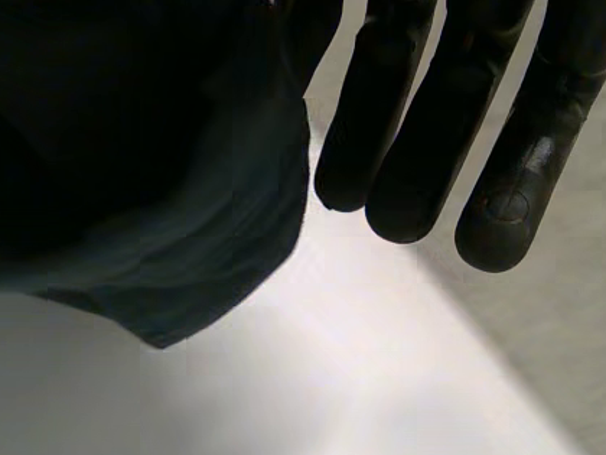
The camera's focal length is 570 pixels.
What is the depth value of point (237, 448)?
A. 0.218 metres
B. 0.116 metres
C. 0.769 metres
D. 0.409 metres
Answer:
A
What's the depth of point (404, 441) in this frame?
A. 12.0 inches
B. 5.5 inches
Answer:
A
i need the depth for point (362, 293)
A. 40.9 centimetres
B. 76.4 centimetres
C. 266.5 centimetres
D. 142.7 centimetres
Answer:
A
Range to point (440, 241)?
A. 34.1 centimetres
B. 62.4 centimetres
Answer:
B
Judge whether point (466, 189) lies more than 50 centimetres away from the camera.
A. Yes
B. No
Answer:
A
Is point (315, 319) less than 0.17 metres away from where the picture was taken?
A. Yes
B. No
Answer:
B
